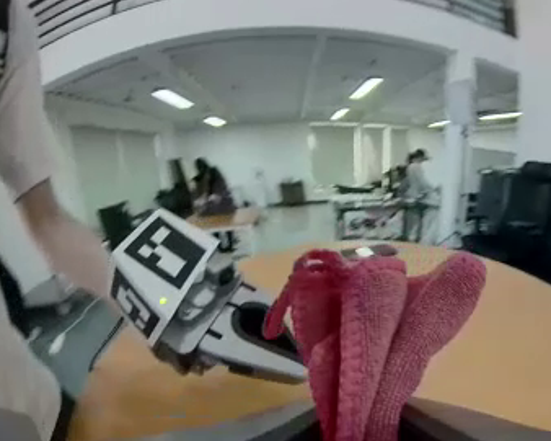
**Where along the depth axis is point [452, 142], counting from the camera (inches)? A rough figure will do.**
~82 inches

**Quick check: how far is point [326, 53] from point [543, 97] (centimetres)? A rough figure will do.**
~287 centimetres

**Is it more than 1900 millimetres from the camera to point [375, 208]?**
yes

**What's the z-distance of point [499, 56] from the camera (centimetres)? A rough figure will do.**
~205 centimetres

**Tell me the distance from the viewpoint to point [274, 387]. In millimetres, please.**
~305 millimetres

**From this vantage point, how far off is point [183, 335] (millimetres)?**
~199 millimetres

